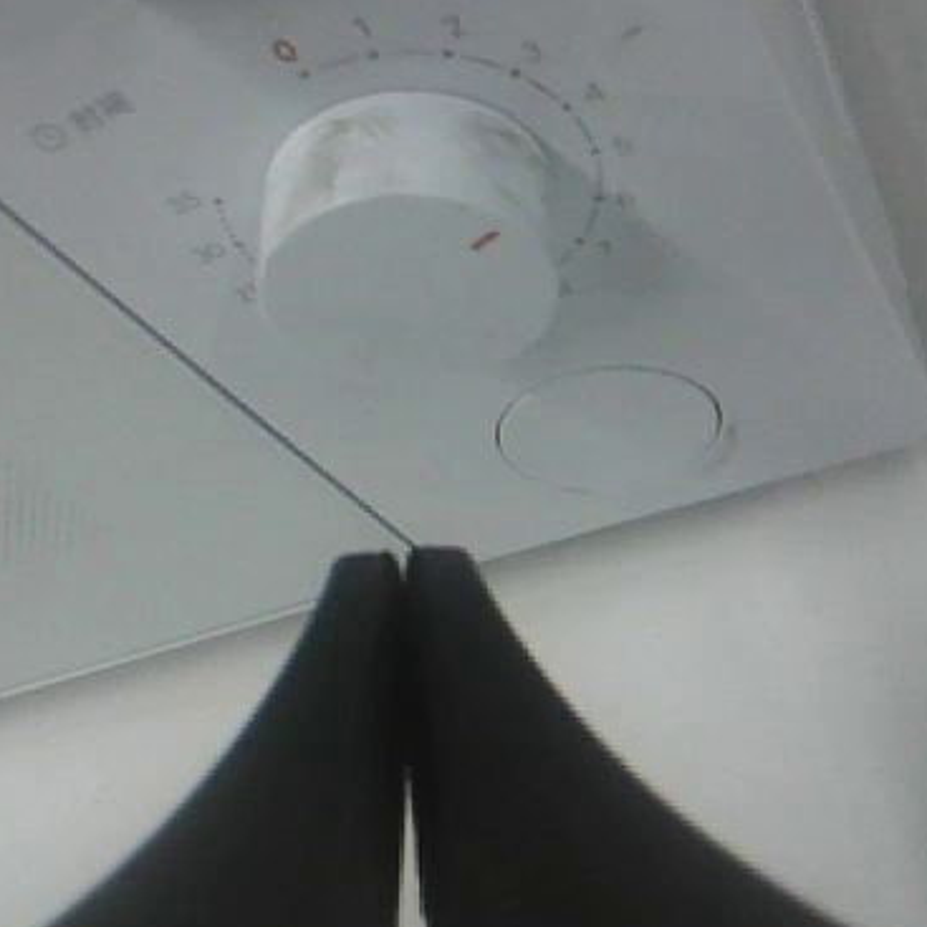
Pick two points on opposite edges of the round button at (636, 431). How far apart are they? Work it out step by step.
Actual size ≈ 3.5 cm
Edges: (496, 431), (721, 431)
Size in the image = 721 − 496 = 225 px
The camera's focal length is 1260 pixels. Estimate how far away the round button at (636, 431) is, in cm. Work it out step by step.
Distance from the camera = focal length × actual size / size in the image = 1260 × 3.5 / 225 = 19.6 cm
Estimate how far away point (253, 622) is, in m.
0.25
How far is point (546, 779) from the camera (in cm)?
7.9
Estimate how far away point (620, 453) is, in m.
0.20
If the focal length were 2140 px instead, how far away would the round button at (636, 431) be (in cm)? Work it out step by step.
Distance from the camera = focal length × actual size / size in the image = 2140 × 3.5 / 225 = 33.3 cm
